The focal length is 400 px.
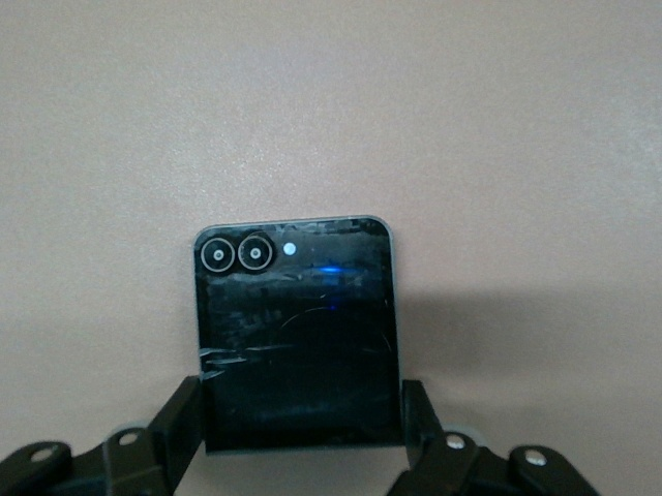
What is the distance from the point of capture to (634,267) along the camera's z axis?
153mm

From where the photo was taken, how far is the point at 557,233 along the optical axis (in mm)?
154

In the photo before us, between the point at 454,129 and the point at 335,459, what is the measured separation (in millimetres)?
136

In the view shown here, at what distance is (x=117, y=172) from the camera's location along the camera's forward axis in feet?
0.519

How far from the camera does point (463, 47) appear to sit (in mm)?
155

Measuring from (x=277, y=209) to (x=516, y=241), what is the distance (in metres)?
0.093

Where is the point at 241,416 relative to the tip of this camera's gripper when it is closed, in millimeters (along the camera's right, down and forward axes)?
(-22, 0, -21)

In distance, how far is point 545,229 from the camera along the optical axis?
154 millimetres

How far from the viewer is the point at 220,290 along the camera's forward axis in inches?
5.68

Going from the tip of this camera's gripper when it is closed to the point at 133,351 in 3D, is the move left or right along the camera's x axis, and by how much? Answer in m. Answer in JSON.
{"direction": "left", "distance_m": 0.068}

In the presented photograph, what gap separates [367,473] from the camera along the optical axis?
6.11 inches

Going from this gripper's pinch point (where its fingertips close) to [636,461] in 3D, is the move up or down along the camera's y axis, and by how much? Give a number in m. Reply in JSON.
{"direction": "down", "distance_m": 0.022}

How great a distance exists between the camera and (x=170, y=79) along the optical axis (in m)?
0.158

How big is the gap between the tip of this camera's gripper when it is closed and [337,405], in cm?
2.5

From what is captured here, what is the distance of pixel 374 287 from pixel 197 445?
0.086 m

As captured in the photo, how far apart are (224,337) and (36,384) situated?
0.276ft

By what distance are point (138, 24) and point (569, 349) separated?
0.698 feet

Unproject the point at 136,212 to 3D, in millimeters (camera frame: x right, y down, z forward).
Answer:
(-78, -15, 158)

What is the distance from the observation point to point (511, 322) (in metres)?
0.154

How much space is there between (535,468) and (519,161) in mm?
107

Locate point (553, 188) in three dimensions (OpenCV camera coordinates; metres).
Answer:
(0.085, -0.024, 0.154)

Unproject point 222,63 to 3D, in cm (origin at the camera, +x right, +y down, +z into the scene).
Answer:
(-4.4, -7.4, 15.7)
